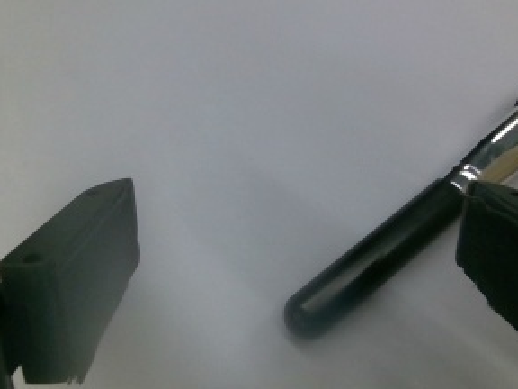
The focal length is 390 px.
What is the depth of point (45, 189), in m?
0.185
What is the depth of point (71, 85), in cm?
22.1
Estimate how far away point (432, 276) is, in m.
0.145
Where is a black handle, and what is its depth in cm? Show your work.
Pixel: (364, 267)
Edge pixels: (290, 328), (459, 191)
Span in the image = √((459 - 290)² + (328 - 191)²) = 218 px
Physical span ≈ 7.9 cm
Distance from the camera = focal length · physical span / span in the image = 390 · 7.9 / 218 = 14.1 cm
